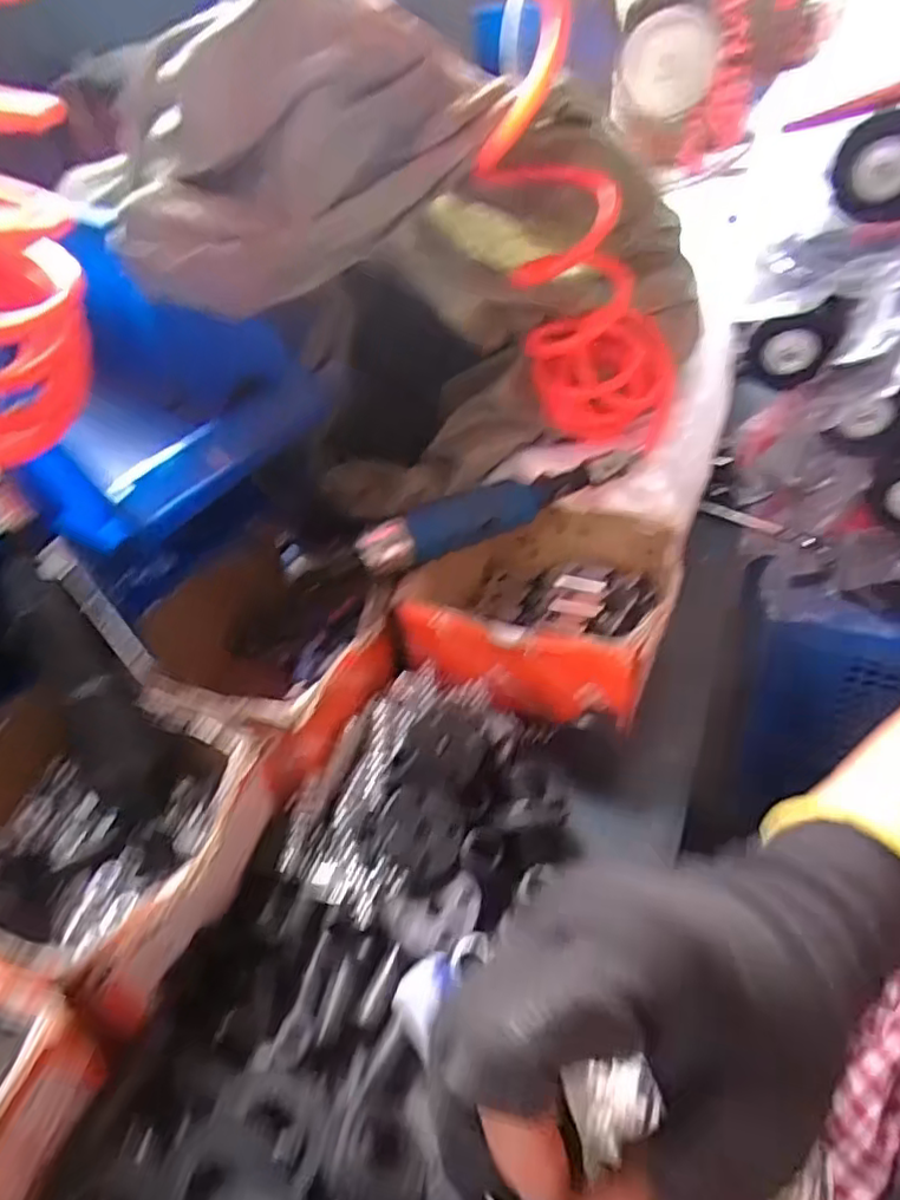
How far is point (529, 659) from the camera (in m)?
0.447
